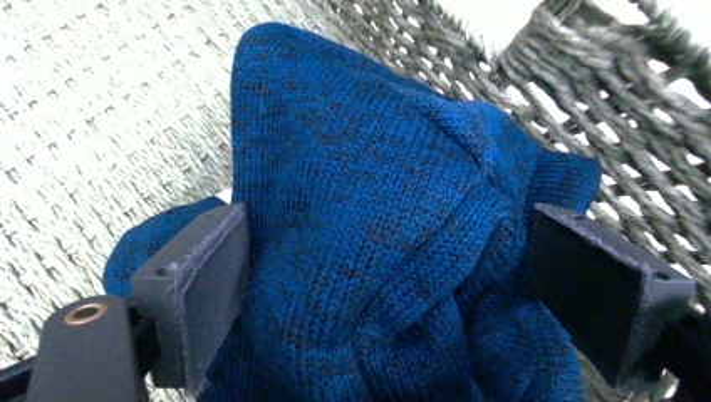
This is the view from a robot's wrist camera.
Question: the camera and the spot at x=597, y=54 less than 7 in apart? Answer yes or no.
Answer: Yes.

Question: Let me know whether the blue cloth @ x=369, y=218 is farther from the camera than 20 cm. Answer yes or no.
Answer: No.

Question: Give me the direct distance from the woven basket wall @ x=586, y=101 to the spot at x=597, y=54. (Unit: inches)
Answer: Roughly 0.7 in.

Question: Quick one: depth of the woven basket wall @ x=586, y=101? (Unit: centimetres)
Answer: Roughly 10.6 cm.

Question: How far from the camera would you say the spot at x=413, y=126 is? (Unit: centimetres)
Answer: Roughly 8.3 cm.

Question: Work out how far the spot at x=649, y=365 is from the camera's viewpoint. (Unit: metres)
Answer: Roughly 0.066 m.

